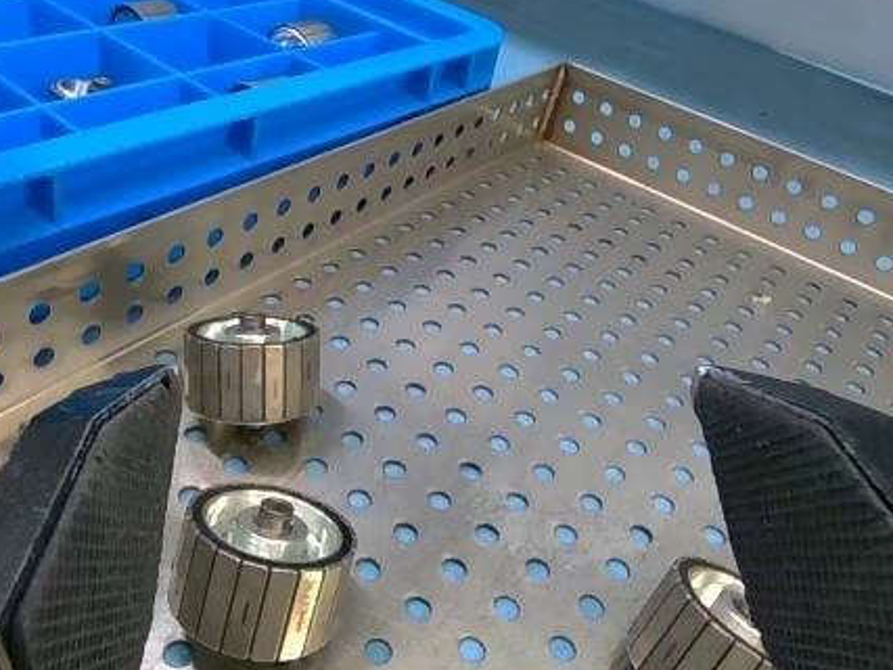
<question>If the image were mirrored left to right before planning, on which side, right or left, would the ribbed metal roller appear? Answer in JSON.</question>
<answer>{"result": "right"}</answer>
<question>Is this statement false or true: the ribbed metal roller is not to the right of the ridged silver cylinder near x=699, y=656? Answer in JSON.</question>
<answer>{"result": "true"}</answer>
<question>To make the centring error on the ridged silver cylinder near x=699, y=656 worse, should the camera be rotated right or left? Answer in JSON.</question>
<answer>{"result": "left"}</answer>
<question>If you convert top-origin pixel y to y-up coordinates using y' = height - y, which has the smaller y', the ridged silver cylinder near x=699, y=656 or the ribbed metal roller? Answer in JSON.</question>
<answer>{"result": "the ridged silver cylinder"}</answer>
